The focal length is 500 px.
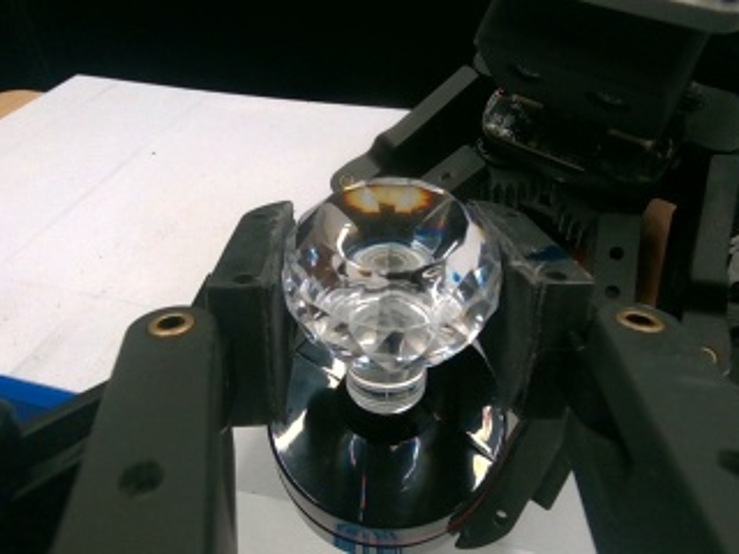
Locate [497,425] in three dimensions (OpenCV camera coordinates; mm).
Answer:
(29, 34, 114)

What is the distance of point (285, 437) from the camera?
4.23 inches

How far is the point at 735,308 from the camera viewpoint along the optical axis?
1247 millimetres

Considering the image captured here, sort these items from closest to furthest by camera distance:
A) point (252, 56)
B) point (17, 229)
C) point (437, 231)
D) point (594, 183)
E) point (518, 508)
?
1. point (437, 231)
2. point (518, 508)
3. point (594, 183)
4. point (17, 229)
5. point (252, 56)

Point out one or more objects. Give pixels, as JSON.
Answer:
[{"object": "faceted clear crystal knob", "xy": [389, 289]}]

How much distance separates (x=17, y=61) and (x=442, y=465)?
1418 mm

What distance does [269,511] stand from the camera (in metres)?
0.183

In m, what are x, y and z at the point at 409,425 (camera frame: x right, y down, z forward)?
(0.008, 0.031, 0.105)

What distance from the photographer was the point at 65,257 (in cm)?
28.9

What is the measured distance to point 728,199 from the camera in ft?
0.395

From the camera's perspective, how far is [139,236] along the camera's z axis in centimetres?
30.6

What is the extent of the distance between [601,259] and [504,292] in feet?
0.165

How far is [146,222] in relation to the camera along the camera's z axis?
0.317 m

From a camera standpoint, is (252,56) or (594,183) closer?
(594,183)

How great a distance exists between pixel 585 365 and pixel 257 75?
91.4cm

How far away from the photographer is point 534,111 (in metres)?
0.136

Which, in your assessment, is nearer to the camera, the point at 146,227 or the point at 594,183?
the point at 594,183
